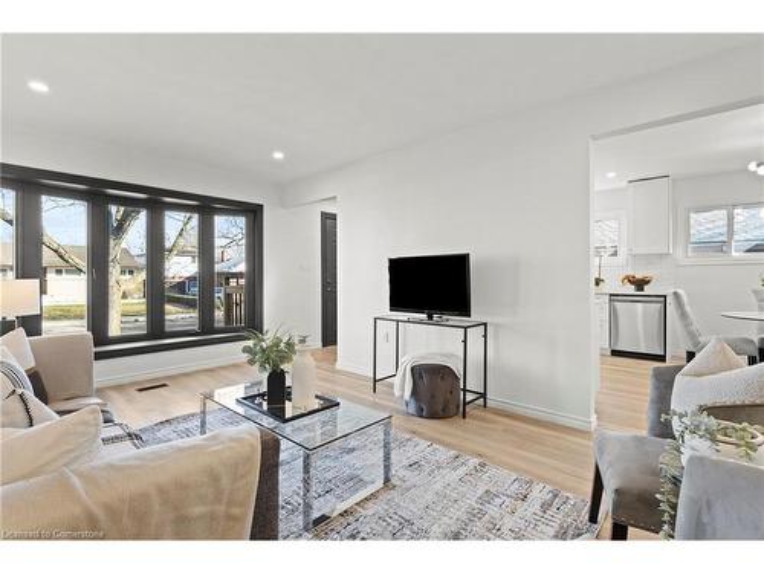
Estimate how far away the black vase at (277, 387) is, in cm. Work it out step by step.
Edge pixels: (276, 369), (276, 405)
Actual size ~ 21.2 cm
Apparent size = 405 - 369 = 36 px
Focal length ~ 370 px
Depth = focal length * actual size / apparent size = 370 * 21.2 / 36 = 217.9 cm
